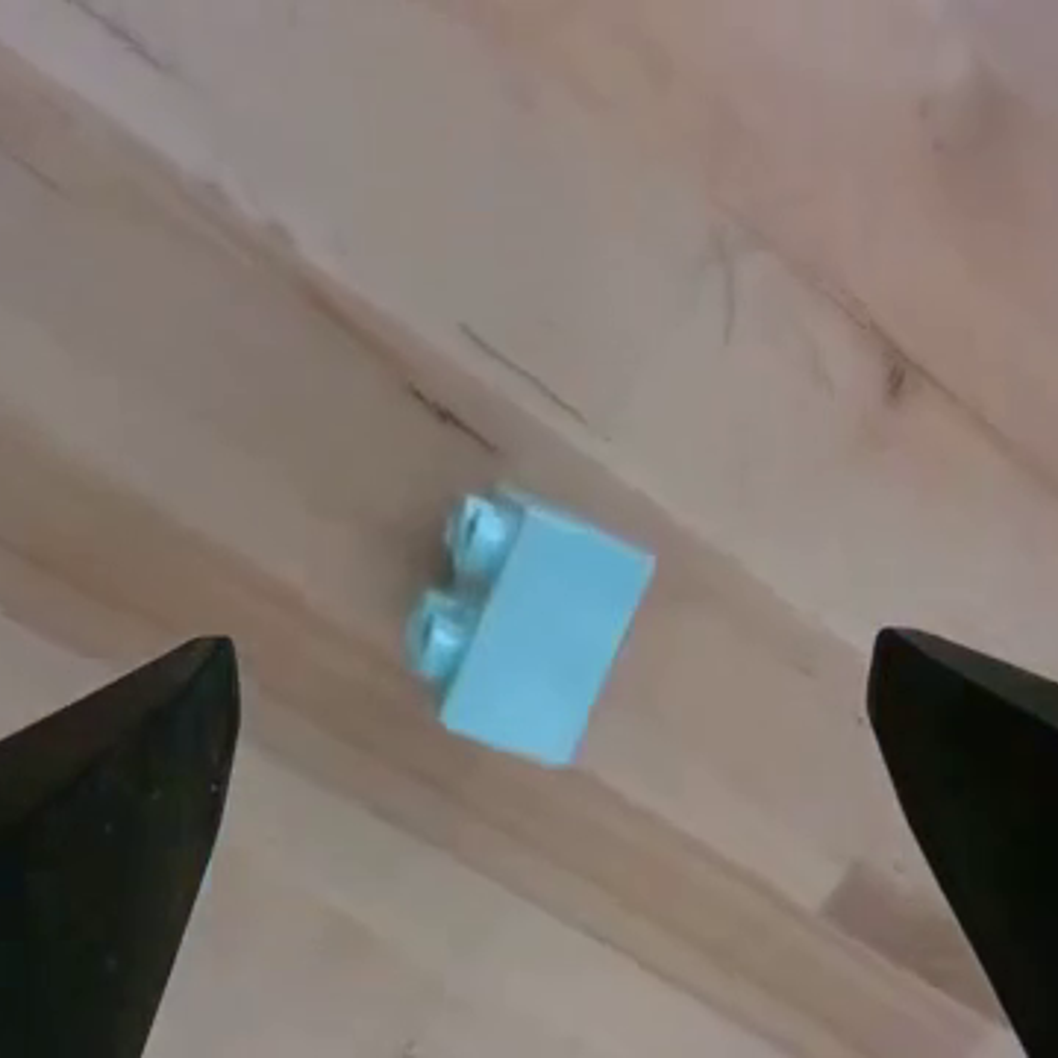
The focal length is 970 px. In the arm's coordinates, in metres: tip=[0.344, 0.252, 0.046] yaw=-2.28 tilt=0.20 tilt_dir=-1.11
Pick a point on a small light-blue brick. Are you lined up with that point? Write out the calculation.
Small light-blue brick: pixel (539, 624)
Spot straight below the gripper: (558, 637)
Gap right in the picture: about -0.003 m
Gap up in the picture: about 0.002 m
Picture right, in the arm's axes = (cos(yaw), sin(yaw)) = (cos(-2.28), sin(-2.28)) = (-0.651, -0.759)
Picture up, in the arm's axes = (-sin(yaw), cos(yaw)) = (0.759, -0.651)
Move = gap right * picture right + gap up * picture up = -0.003 * (-0.651, -0.759) + 0.002 * (0.759, -0.651) = (0.003, 0.001) m
New position = tip + move = (0.344, 0.252) + (0.003, 0.001) = (0.347, 0.253) m
Length of the move = sqrt(0.003^2 + 0.001^2) = 0.003 m
Lined up (within 0.02 m)? 0.003 < 0.02, so yes
